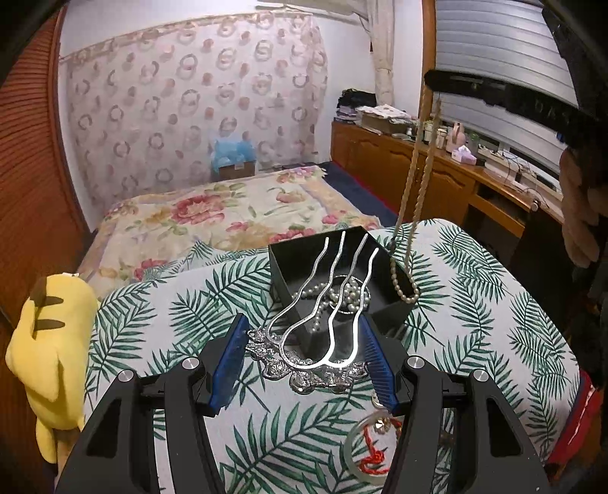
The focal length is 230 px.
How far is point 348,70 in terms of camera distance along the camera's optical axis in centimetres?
168.4

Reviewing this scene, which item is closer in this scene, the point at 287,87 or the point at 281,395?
the point at 281,395

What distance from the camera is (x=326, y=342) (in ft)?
0.650

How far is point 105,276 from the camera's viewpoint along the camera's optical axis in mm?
583

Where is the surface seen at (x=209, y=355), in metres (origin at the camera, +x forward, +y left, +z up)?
(0.081, 0.037, -0.038)

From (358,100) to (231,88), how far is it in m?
1.111

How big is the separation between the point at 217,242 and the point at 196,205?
15.21 inches

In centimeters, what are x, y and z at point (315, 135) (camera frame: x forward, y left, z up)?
(204.6, -12.1, 119.2)

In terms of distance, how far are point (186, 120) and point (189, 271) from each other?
1804 mm

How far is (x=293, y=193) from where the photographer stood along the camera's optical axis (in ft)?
3.814

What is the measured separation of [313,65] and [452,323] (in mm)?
2229

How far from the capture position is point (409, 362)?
7.2cm

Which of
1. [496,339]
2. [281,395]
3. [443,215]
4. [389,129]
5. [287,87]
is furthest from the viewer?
[287,87]

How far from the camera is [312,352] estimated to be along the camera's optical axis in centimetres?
20.2

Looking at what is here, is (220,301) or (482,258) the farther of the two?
(482,258)

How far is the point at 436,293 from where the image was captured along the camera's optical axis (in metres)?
0.287

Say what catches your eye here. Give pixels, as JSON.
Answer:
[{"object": "yellow plush toy", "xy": [49, 365]}, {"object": "black jewelry box", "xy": [384, 304]}, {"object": "red knotted cord", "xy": [378, 456]}, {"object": "pearl necklace", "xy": [418, 204]}]

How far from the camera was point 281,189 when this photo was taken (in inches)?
46.91
